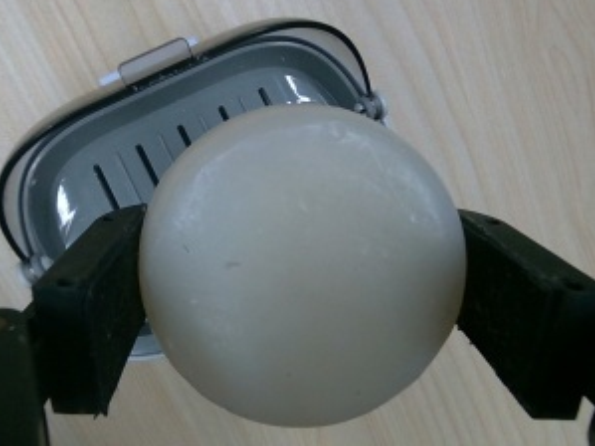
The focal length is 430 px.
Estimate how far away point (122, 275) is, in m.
0.077
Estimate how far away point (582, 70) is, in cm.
21.7
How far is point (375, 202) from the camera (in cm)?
7.7
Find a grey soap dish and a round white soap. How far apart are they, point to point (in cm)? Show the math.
Grey soap dish: pixel (88, 164), depth ≈ 14.4 cm
Round white soap: pixel (301, 249), depth ≈ 7.7 cm
Offset across the image ≈ 6.8 cm
Depth offset = 14.4 − 7.7 = 6.7 cm
Straight-line distance = √(offset across the image² + depth offset²) = √(6.8² + 6.7²) = 9.5 cm
